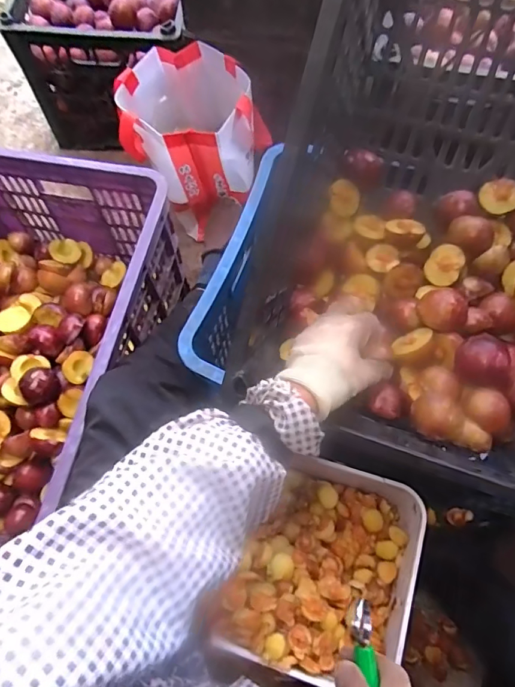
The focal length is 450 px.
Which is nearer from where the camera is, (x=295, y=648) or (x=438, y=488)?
(x=295, y=648)

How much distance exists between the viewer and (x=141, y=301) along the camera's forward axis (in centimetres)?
65.9

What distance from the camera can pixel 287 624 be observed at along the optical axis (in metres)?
0.478

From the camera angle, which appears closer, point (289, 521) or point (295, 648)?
point (295, 648)

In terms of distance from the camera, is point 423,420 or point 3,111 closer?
point 423,420

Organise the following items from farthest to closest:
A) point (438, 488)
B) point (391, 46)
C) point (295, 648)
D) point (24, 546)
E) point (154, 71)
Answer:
1. point (154, 71)
2. point (438, 488)
3. point (391, 46)
4. point (295, 648)
5. point (24, 546)

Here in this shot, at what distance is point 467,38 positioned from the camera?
540 millimetres

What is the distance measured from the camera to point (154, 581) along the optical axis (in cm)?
28.2

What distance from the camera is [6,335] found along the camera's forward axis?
694mm

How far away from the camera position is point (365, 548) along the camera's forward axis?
0.522 metres

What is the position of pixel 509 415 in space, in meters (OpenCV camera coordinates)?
(0.260, 0.074, 0.468)

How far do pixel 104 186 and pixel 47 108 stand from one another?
18.20 inches

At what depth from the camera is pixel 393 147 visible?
0.597 meters

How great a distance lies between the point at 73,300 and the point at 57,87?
53.6cm

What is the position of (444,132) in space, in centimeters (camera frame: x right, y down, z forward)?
(23.9, -27.0, 58.1)

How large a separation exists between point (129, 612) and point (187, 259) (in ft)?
2.451

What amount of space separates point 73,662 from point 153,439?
16.1cm

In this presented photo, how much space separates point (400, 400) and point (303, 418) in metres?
0.170

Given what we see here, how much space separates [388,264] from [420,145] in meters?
0.167

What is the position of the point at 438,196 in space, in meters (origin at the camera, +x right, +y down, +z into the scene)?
(0.238, -0.193, 0.599)

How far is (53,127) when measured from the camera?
103.0cm

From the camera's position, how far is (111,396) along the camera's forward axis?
0.468 meters

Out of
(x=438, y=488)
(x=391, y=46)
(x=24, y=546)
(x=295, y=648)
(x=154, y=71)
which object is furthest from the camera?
(x=154, y=71)
